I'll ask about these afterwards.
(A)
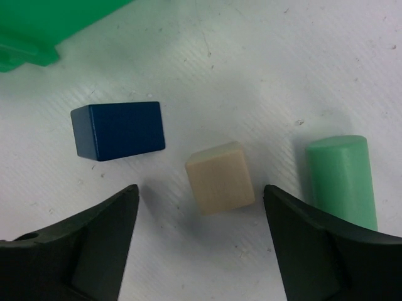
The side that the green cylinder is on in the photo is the right.
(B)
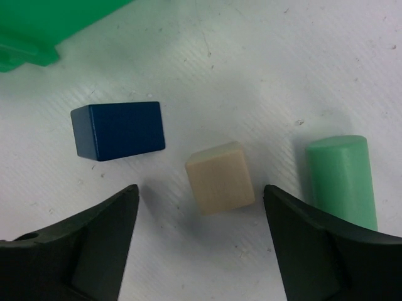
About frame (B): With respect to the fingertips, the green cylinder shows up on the right side of the frame.
